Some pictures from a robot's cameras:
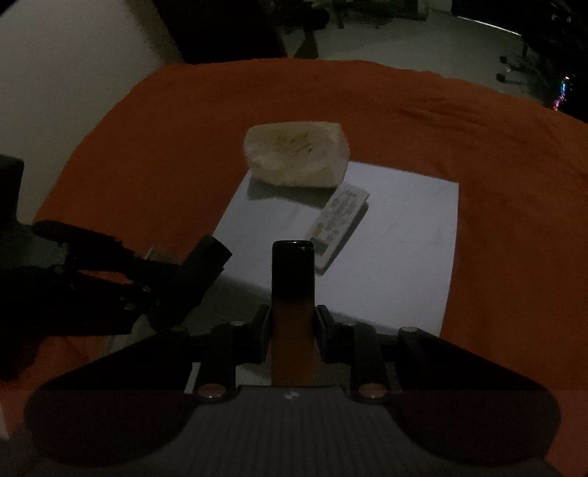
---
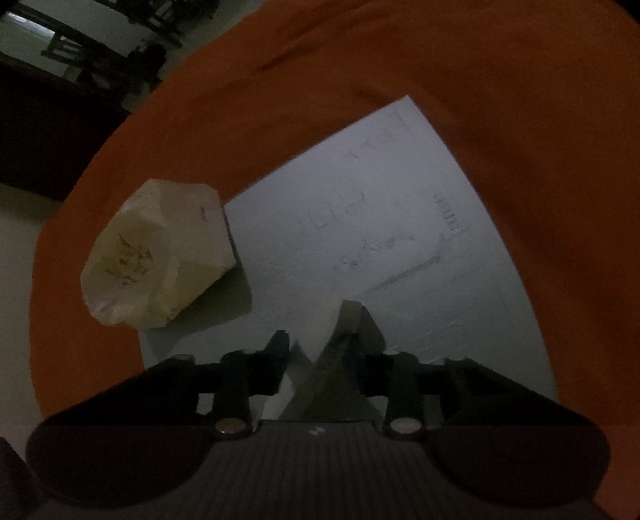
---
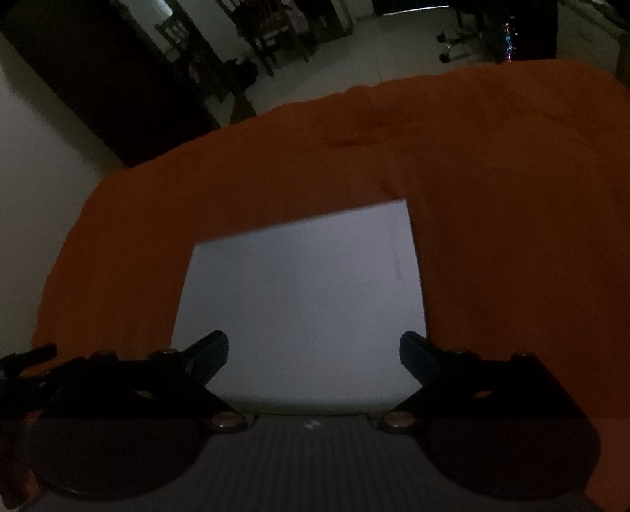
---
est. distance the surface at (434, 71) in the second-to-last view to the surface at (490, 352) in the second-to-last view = 22.5 cm
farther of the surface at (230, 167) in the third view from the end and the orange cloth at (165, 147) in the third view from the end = The orange cloth at (165, 147) in the third view from the end
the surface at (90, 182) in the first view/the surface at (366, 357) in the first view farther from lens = The surface at (90, 182) in the first view
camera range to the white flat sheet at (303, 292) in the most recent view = 33.2 cm
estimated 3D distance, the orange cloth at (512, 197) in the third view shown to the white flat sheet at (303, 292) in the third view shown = 28.1 cm
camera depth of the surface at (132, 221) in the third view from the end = 55.2 cm
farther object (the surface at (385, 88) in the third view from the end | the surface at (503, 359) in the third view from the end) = The surface at (385, 88) in the third view from the end
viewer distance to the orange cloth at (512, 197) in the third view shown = 29.4 cm
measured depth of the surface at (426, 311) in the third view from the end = 31.6 cm
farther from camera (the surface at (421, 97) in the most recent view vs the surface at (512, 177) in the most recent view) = The surface at (421, 97) in the most recent view
